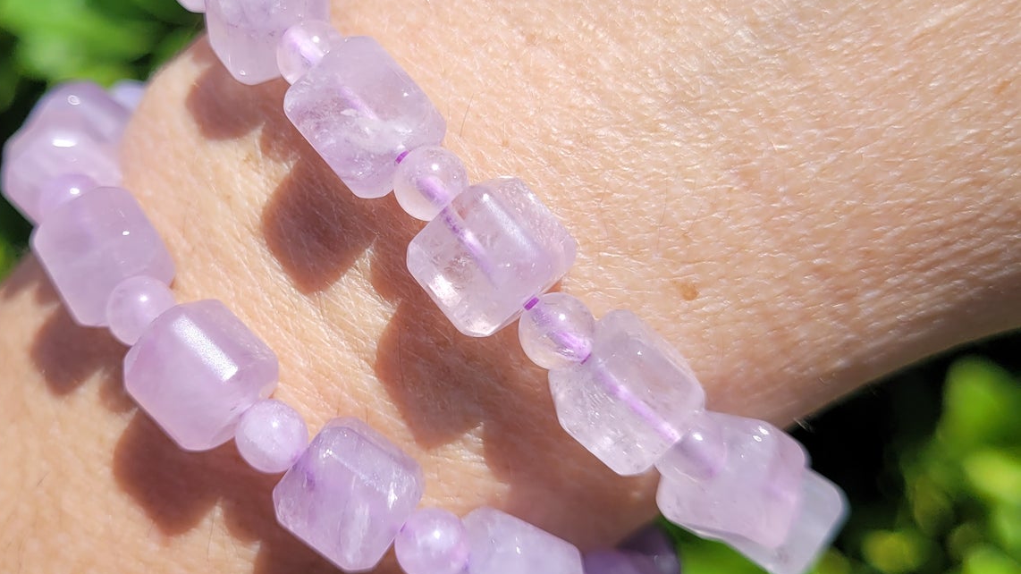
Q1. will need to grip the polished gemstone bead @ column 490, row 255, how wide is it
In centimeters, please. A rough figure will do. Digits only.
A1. 1

